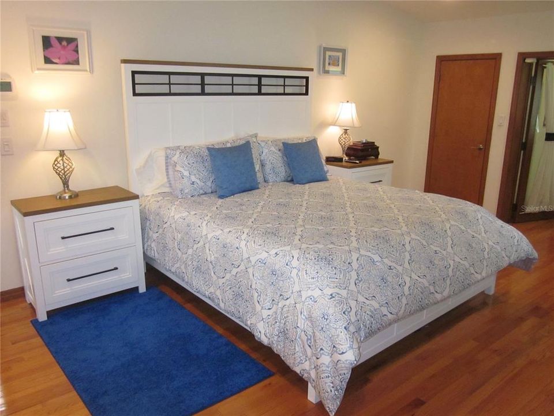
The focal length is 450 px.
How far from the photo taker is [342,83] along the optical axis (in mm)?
4742

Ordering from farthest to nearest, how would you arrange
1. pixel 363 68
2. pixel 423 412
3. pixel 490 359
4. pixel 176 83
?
pixel 363 68 > pixel 176 83 > pixel 490 359 > pixel 423 412

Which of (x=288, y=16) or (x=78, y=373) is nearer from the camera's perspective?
(x=78, y=373)

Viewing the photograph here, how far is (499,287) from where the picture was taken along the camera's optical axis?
3352mm

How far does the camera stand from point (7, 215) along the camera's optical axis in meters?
2.99

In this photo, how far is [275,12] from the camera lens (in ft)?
13.2

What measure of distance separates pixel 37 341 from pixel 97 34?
2.05 metres

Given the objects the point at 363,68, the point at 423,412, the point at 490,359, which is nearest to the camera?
the point at 423,412

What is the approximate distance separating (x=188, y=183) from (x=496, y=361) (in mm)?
2226

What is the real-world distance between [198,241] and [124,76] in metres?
1.43

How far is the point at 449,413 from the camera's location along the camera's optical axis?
2037 mm

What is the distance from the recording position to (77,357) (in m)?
2.42

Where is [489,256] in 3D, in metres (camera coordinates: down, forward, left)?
(0.30, 2.75, -1.30)

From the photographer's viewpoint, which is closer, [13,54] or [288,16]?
[13,54]

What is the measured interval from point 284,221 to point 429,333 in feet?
3.68

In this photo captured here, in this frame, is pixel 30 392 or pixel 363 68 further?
pixel 363 68

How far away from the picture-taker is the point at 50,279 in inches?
110

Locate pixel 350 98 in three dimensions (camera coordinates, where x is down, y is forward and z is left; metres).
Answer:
(-1.18, 4.86, -0.79)

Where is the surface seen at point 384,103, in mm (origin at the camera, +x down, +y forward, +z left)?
(-1215, 5234, -1249)

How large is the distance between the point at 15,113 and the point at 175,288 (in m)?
1.58

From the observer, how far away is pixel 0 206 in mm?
2953

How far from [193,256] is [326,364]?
1166mm

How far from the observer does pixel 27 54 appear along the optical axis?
2.88 meters
